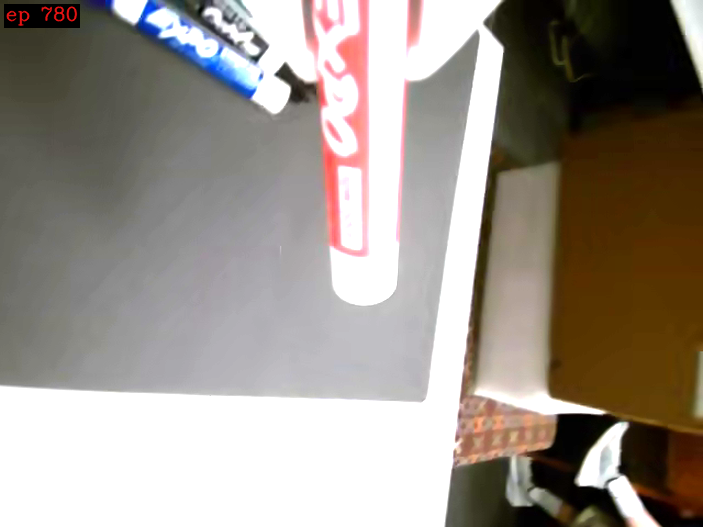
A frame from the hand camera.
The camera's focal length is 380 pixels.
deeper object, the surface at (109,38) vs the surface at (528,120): the surface at (528,120)
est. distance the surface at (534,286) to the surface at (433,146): 589 mm
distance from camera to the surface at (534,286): 830 mm
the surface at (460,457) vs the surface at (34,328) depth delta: 790 mm
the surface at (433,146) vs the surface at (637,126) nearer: the surface at (433,146)
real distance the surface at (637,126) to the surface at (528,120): 1749 mm
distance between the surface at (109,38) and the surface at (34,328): 142 mm
